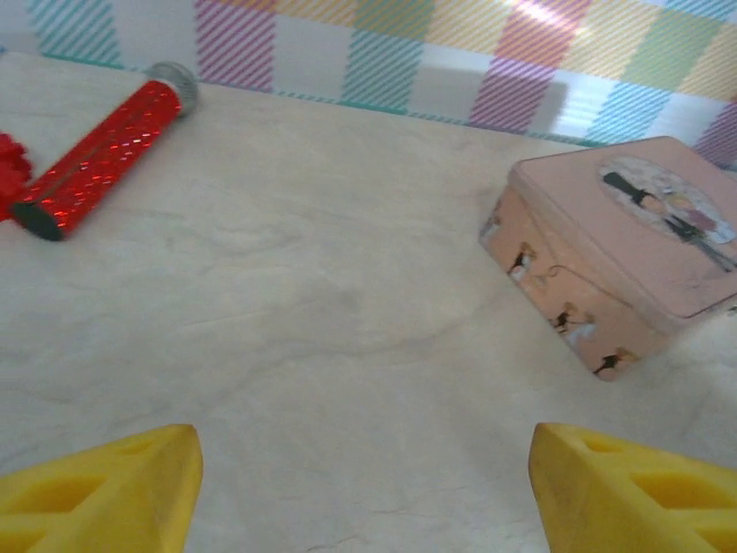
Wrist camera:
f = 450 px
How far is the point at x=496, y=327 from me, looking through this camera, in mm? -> Approximately 369mm.
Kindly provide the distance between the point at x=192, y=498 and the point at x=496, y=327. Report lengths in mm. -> It comes to 314mm.
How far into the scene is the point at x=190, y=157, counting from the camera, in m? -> Close to 0.430m.
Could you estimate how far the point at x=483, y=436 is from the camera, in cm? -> Approximately 30.4cm.
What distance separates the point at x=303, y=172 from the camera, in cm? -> About 45.0cm from the camera.
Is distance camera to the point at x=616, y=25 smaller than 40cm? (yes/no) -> No.
